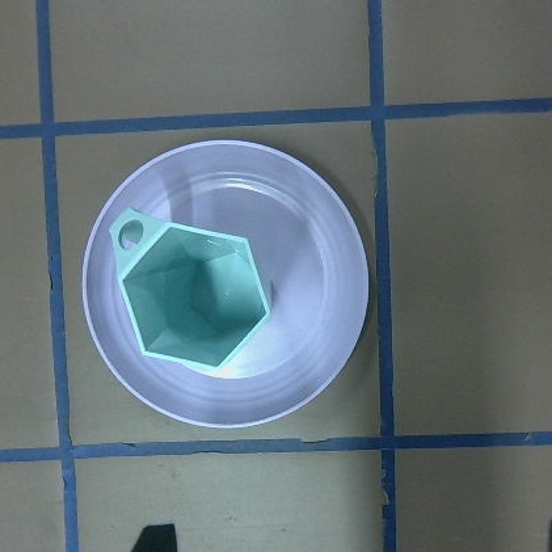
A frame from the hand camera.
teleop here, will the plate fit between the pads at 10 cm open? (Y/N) N
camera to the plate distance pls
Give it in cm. 44.2 cm
